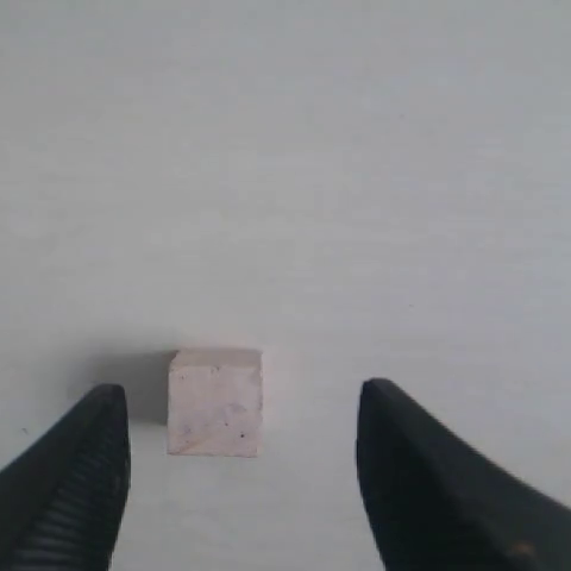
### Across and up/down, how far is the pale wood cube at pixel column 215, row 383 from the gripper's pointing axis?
9 mm left, 59 mm down

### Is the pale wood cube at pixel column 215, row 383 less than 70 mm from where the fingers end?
No

